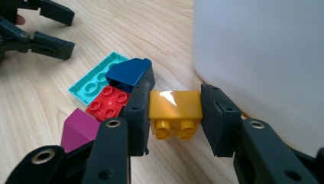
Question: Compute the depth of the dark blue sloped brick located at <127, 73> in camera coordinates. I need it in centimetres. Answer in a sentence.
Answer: Relative to the camera, the dark blue sloped brick located at <127, 73> sits at a depth of 14.2 centimetres.

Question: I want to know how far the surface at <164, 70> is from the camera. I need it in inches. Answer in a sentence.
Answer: From the viewpoint of this photo, the surface at <164, 70> is 7.1 inches away.

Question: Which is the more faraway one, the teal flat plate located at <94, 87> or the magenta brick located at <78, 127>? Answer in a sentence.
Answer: In terms of distance to the camera, between the teal flat plate located at <94, 87> and the magenta brick located at <78, 127> the larger belongs to the teal flat plate.

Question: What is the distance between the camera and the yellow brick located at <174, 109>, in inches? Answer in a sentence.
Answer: In this image, the depth of the yellow brick located at <174, 109> is roughly 3.8 inches.

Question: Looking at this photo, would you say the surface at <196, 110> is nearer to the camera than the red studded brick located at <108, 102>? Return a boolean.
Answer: True

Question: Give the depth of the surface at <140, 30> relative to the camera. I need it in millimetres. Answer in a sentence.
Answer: The camera is separated from the surface at <140, 30> by 228 millimetres.

